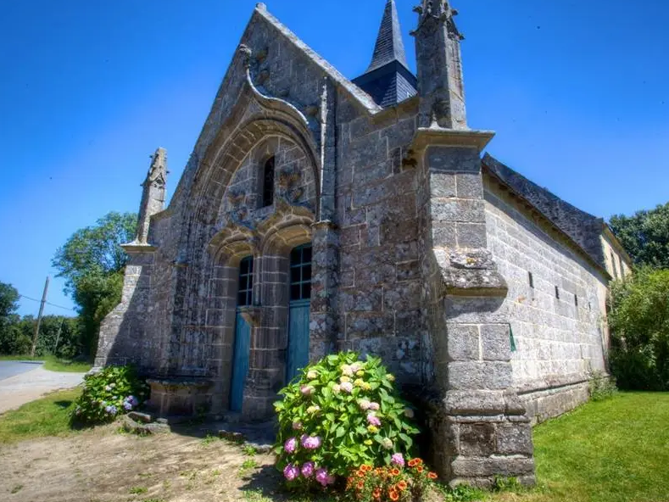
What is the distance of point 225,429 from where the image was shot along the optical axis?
22.5ft

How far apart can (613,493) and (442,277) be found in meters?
2.37

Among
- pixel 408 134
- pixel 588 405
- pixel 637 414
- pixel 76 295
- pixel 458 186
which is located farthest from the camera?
pixel 76 295

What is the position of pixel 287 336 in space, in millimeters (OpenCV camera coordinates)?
(-799, 1456, 7510)

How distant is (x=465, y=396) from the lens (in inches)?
158

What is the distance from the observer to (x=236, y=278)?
9.06 metres

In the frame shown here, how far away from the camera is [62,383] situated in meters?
15.9

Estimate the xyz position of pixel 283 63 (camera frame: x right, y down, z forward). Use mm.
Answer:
(-980, -3630, 8260)

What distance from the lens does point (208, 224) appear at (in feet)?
30.7

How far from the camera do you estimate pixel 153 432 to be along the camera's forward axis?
7.09 metres

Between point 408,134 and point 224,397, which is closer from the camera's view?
point 408,134

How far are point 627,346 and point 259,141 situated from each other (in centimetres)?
1178

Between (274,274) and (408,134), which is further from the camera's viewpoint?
(274,274)

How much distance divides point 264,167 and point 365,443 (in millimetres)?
6278

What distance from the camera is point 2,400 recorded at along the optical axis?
11.6m

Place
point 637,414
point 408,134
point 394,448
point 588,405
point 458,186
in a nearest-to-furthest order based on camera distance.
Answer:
point 394,448 < point 458,186 < point 408,134 < point 637,414 < point 588,405

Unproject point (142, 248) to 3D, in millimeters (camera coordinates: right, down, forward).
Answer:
(-4544, -62, 10322)

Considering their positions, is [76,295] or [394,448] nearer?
[394,448]

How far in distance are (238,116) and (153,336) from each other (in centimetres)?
509

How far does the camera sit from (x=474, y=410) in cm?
396

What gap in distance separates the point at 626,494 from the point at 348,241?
4.01 metres

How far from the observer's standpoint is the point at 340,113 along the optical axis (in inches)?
265

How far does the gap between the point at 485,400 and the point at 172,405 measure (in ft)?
19.7
